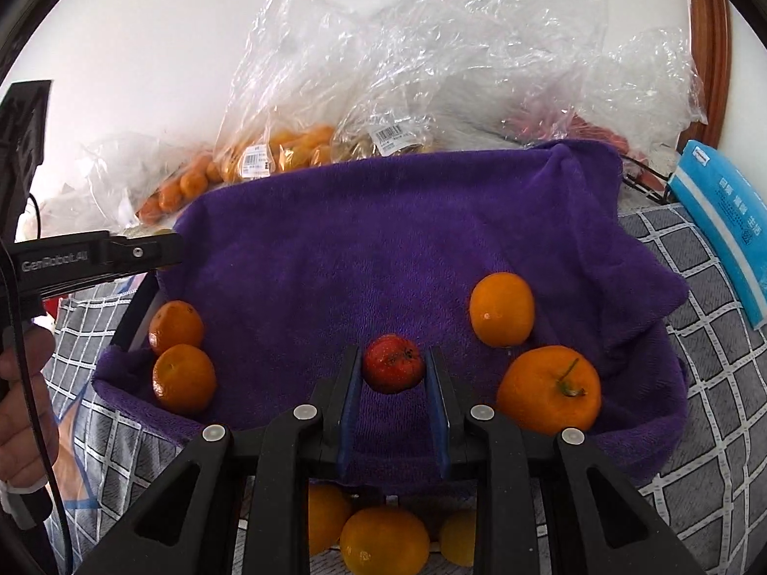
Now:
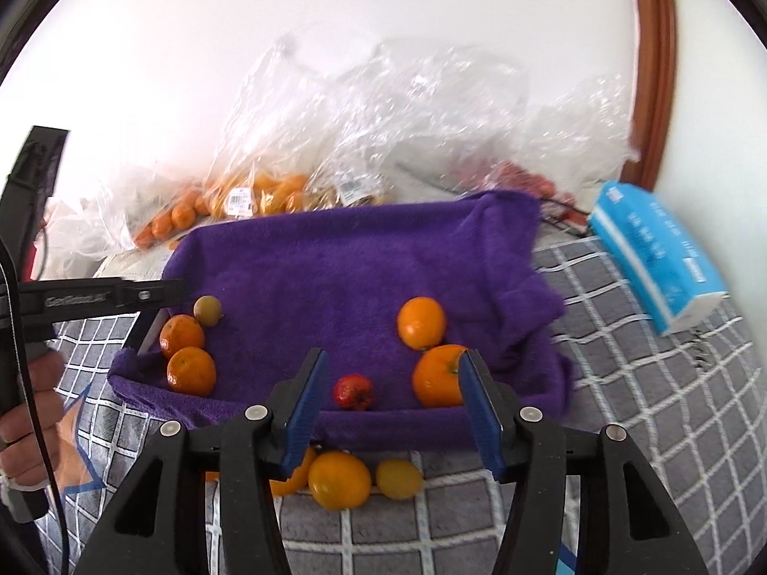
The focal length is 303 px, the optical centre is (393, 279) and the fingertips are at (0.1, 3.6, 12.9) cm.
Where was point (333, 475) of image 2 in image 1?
[376, 543]
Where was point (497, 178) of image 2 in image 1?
[566, 127]
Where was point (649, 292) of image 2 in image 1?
[742, 274]
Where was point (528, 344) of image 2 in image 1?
[644, 340]
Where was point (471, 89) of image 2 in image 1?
[535, 18]
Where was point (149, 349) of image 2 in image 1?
[142, 344]
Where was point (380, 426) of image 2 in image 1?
[444, 466]
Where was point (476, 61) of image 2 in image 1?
out of view
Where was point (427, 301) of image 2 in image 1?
[509, 279]
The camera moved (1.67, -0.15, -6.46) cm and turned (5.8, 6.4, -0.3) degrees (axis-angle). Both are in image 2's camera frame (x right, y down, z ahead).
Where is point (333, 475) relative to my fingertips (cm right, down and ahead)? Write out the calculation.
Match in image 1: (376, 543)
Lens distortion: too large to triangulate
Estimated depth ≈ 12.7 cm
Right of the camera ≈ -3.0 cm
Down from the camera ≈ 9.9 cm
Offset = (right, down, depth) − fingertips = (-3.0, 9.9, 12.7) − (0.1, 3.6, 12.9) = (-3.1, 6.3, -0.2) cm
Between the fingers? no
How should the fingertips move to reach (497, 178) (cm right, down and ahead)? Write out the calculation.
Match in image 1: (566, 127)
Lens distortion: too large to triangulate
Estimated depth ≈ 30.9 cm
Right of the camera ≈ 11.5 cm
Down from the camera ≈ -11.2 cm
Offset = (right, down, depth) − fingertips = (11.5, -11.2, 30.9) − (0.1, 3.6, 12.9) = (11.4, -14.8, 18.0) cm
Between the fingers? no
